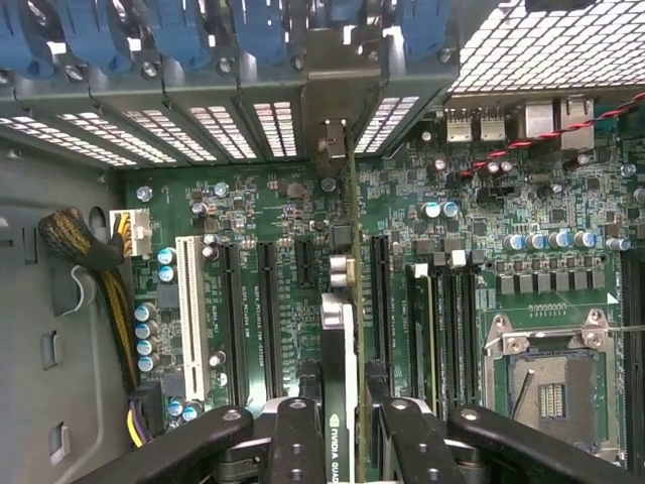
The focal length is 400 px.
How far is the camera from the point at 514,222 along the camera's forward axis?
223mm

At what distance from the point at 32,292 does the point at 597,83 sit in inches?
10.07

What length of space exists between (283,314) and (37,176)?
13.0 centimetres

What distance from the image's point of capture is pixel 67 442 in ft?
0.541

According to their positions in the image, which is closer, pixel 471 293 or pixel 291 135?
pixel 291 135

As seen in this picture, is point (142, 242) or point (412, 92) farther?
point (142, 242)

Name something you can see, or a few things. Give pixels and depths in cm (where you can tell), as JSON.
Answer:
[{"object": "motherboard", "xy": [251, 212], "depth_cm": 21.8}, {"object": "gpu", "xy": [341, 333]}]

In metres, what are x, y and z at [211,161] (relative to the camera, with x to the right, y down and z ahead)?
(-0.057, -0.044, 0.206)

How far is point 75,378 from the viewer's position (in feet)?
0.569

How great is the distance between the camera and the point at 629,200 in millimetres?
224

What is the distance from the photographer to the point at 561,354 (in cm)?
22.4

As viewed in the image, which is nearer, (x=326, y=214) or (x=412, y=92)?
(x=412, y=92)

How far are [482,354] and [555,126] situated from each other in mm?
127

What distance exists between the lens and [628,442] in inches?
8.97

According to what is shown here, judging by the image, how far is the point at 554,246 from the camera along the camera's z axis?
221 millimetres

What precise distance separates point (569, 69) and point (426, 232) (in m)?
0.099

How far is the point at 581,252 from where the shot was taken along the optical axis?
224mm

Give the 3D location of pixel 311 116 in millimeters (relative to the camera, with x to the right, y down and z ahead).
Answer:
(-3, -46, 140)
